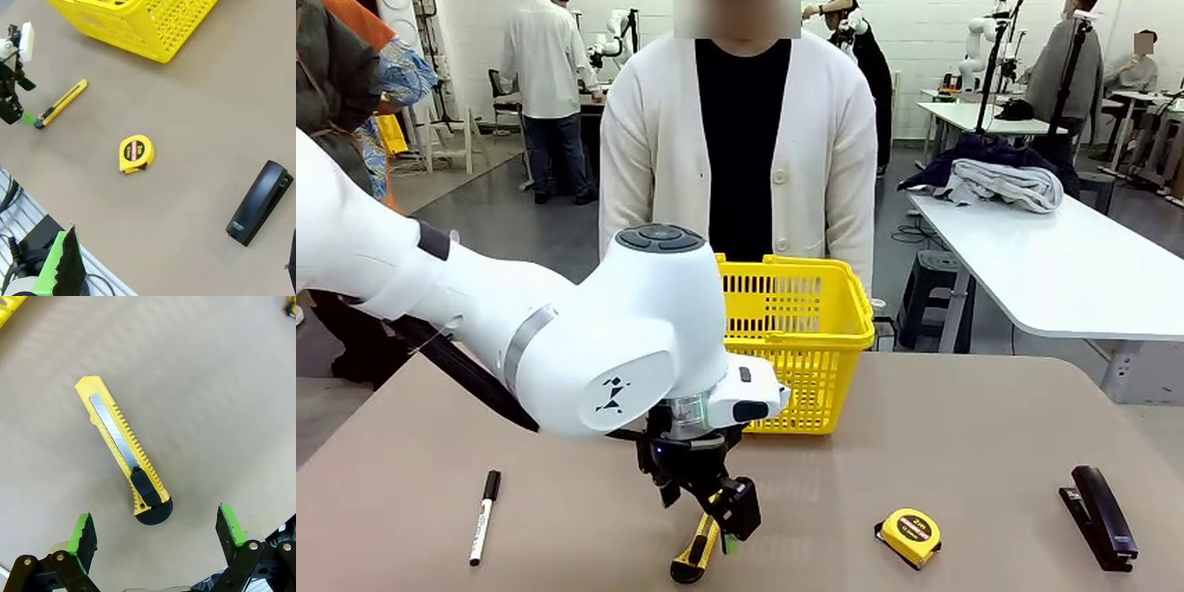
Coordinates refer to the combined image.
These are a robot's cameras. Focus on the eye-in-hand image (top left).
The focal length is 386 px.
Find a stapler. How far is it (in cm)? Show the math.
Pixel: (259, 202)
Opposite edges: (234, 239), (282, 167)
Span in pixels = √((282 - 234)² + (239 - 167)²) = 87 px
Physical span ≈ 11.4 cm
Distance = focal length × physical span / span in pixels = 386 × 11.4 / 87 = 50.6 cm
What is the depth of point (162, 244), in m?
0.549
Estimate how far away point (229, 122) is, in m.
0.620
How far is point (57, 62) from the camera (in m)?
0.870
